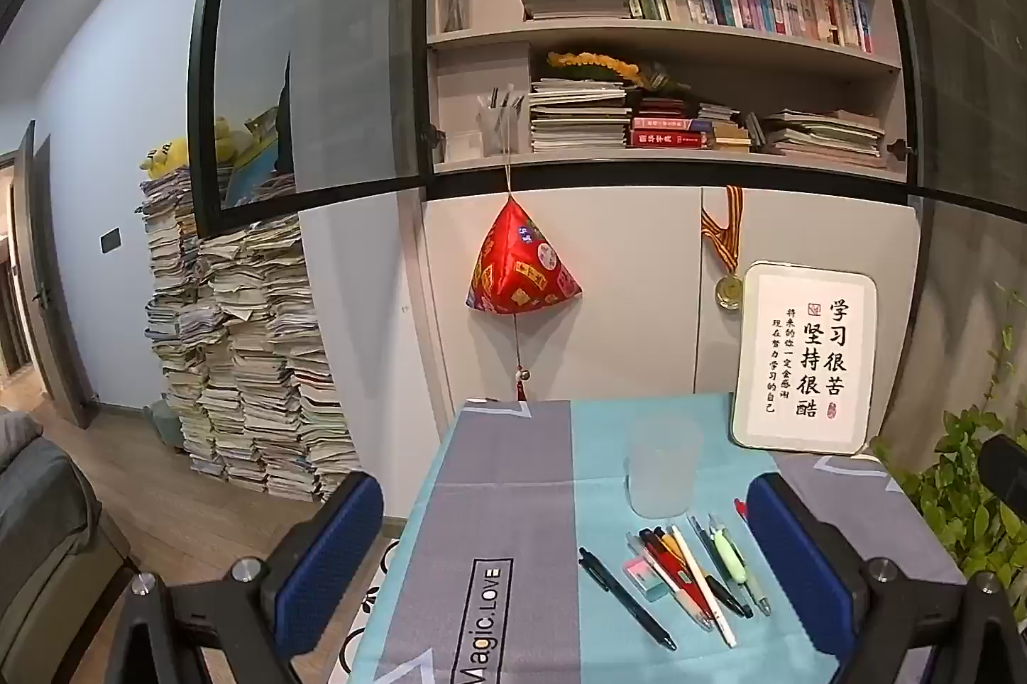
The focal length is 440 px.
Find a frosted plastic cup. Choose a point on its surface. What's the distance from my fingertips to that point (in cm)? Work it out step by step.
Where the fingertips would meet: pixel (569, 465), depth ≈ 13.1 cm
Frosted plastic cup: pixel (664, 447), depth ≈ 39.4 cm
Ahead = object depth - fingertip depth = 39.4 - 13.1 = 26.3 cm
Right of the fingertips ≈ 8.8 cm
Down from the fingertips ≈ 5.5 cm
Straight-line distance = √(ahead² + right² + down²) = √(26.3² + 8.8² + 5.5²) = 28.3 cm
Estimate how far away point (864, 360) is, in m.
0.476
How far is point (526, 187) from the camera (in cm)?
75.8
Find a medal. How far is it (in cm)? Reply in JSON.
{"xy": [727, 290], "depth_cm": 78.8}
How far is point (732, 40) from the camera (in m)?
0.658
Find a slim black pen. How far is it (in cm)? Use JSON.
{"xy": [589, 563], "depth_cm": 38.0}
